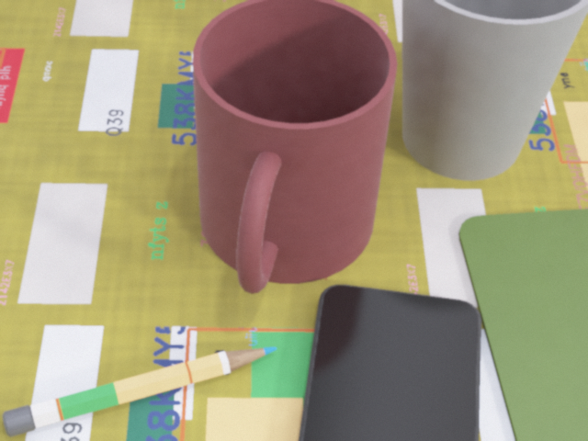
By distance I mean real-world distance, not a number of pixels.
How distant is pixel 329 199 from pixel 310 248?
3.1 cm

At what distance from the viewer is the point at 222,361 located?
0.431 meters

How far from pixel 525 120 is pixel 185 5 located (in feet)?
0.722

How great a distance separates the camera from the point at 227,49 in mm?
453

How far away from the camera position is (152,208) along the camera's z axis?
0.498m

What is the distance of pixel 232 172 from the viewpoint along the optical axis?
42.6 cm

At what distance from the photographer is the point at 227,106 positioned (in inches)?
15.85

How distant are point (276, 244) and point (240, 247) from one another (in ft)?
0.168

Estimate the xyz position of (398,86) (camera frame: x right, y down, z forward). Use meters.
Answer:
(0.057, -0.073, 0.561)

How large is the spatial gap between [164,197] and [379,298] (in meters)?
0.120

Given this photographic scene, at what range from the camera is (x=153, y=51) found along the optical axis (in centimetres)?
57.2

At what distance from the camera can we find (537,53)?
1.457ft

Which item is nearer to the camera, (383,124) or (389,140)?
(383,124)

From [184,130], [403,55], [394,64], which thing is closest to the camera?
[394,64]

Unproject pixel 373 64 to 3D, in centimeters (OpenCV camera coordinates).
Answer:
(3.5, -6.8, 44.9)

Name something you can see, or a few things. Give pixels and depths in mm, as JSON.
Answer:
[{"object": "mug", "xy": [303, 161], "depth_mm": 410}]

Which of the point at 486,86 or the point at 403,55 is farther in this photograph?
the point at 403,55

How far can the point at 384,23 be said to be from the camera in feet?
1.955
